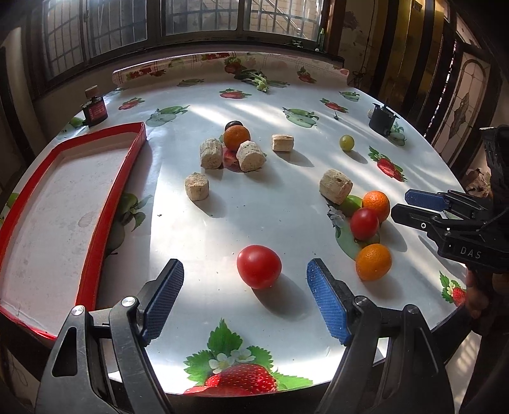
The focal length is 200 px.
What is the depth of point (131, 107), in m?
0.37
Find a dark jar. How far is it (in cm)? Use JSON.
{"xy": [94, 111], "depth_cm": 30.6}
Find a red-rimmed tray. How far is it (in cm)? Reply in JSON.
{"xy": [105, 204], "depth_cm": 14.3}
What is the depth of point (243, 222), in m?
0.18
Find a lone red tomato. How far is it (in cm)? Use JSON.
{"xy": [258, 266], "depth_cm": 13.0}
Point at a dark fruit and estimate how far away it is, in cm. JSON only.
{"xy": [233, 123], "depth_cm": 26.4}
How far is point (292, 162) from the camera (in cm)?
24.9
